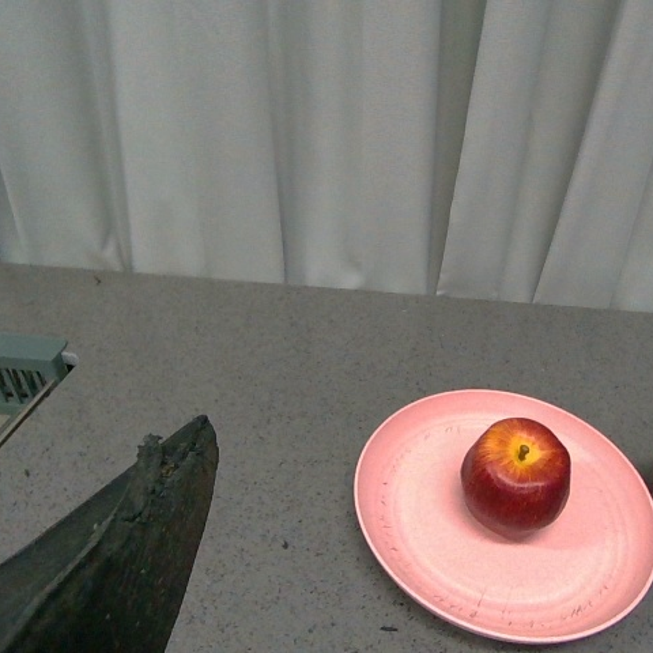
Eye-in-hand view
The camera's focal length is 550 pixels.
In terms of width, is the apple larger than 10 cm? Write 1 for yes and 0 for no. 0
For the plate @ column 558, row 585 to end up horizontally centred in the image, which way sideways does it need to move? left
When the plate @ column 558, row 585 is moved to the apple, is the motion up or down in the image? up
